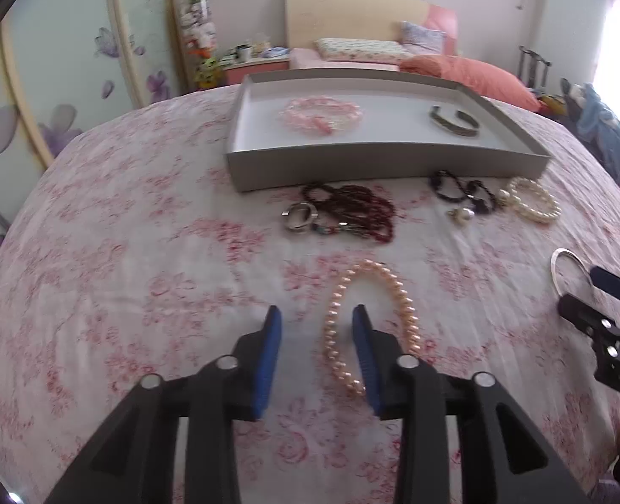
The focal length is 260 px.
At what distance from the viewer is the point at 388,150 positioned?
16.6 cm

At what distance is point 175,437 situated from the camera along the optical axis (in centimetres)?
5.6

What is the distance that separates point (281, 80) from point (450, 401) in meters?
0.36

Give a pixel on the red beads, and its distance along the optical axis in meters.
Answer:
(361, 213), 0.170 meters

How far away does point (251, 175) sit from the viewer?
17.2cm

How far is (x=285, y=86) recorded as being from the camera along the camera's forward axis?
11.41 inches

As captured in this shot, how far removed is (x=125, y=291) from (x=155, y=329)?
39mm

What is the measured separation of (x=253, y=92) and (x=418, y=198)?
25.0cm

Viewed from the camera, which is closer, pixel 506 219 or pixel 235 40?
pixel 506 219

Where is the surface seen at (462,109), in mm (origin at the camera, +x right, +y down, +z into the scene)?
(225, -212, 295)

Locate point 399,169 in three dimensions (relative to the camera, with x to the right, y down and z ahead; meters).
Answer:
(0.068, -0.063, 0.183)

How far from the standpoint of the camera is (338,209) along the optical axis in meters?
0.17

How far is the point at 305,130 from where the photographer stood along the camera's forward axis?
0.23 metres

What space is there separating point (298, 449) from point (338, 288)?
8.5cm

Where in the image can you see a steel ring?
[299, 216]

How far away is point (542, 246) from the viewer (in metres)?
0.15

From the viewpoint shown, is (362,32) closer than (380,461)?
No

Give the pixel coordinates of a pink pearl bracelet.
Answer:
[388, 289]

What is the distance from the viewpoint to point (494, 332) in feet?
0.39

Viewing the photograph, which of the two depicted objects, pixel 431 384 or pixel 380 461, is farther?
pixel 380 461
